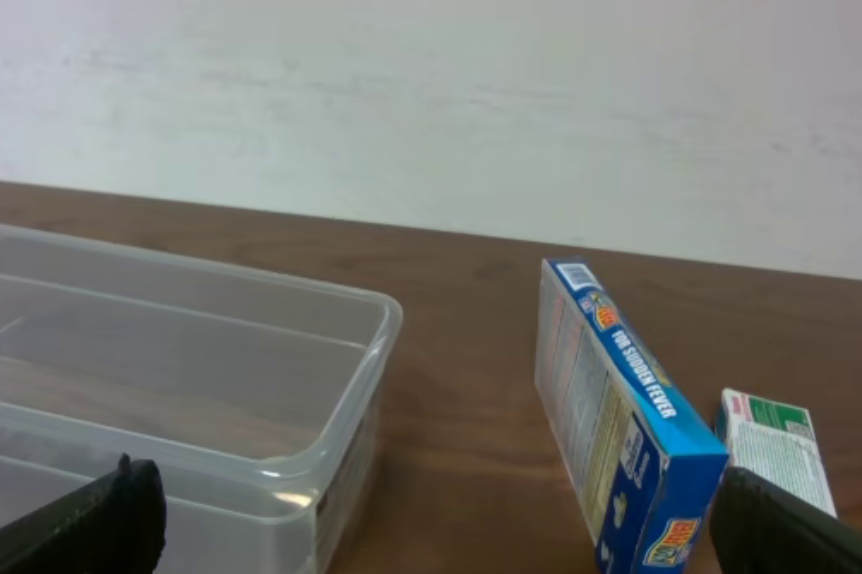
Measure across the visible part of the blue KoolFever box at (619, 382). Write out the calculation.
Physical size ≈ 17.2 cm
Edges: (578, 259), (682, 567)
Apparent size = sqrt((682 - 578)^2 + (567 - 259)^2) = 325 px
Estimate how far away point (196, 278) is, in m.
0.31
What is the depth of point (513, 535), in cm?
29.0
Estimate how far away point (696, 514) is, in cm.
22.2
